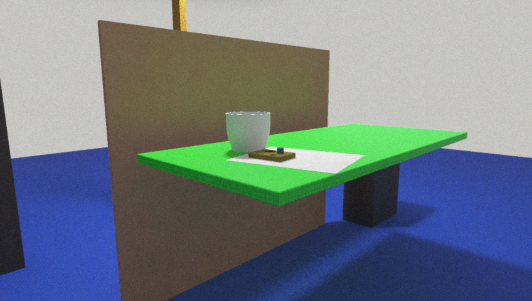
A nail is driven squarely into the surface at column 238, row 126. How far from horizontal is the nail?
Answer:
3°
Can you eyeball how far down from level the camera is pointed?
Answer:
10°
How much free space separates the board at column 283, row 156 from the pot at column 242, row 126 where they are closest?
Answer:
1.1 inches
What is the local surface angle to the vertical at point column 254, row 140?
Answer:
12°
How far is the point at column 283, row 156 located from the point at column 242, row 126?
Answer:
7.0 inches
